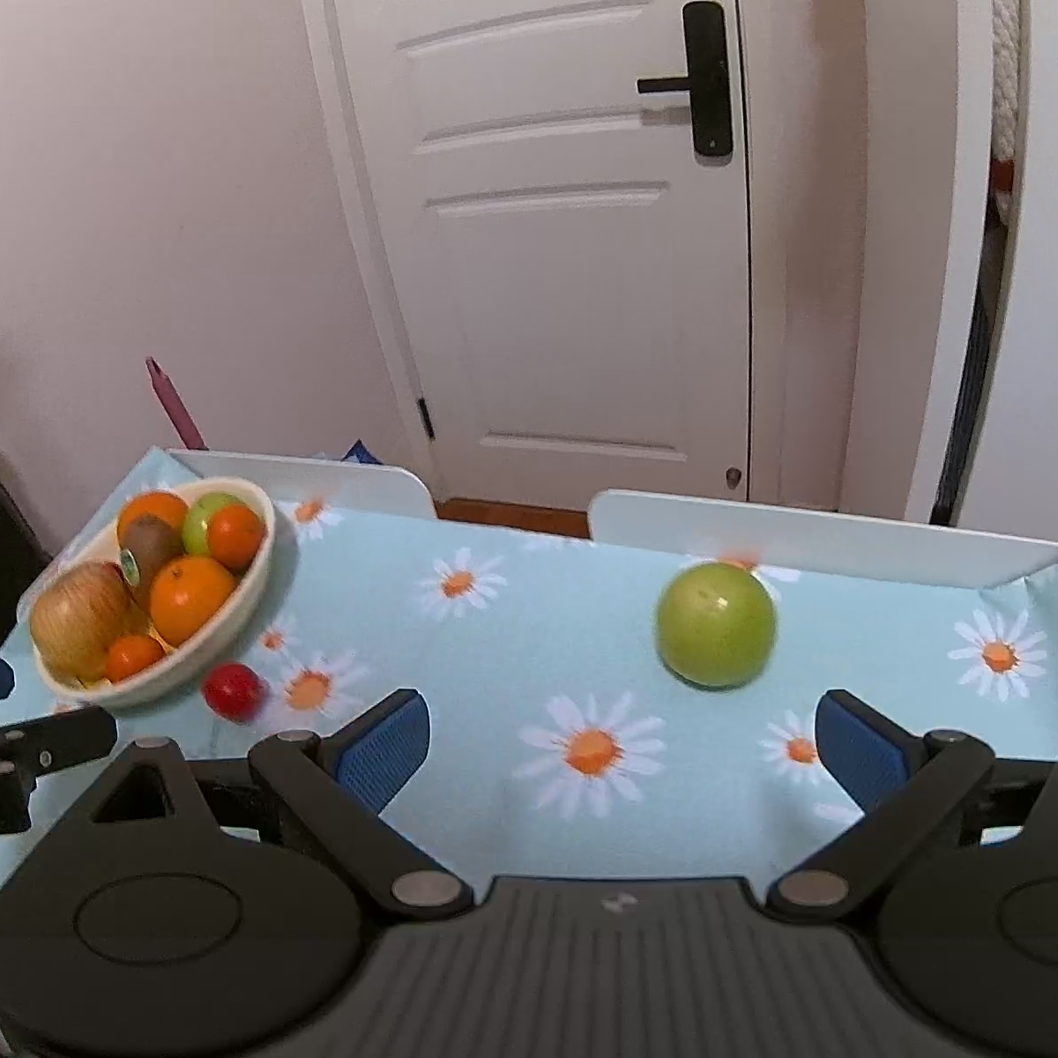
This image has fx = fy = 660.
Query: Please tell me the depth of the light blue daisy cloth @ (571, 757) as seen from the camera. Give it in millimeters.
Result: 272 millimeters.
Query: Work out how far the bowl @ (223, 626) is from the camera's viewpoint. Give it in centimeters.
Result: 30.8 centimeters.
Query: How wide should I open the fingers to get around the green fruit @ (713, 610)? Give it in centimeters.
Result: 5.1 centimeters.
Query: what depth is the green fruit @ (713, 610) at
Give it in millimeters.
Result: 267 millimeters.
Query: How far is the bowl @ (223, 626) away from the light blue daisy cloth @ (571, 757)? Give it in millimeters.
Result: 202 millimeters.
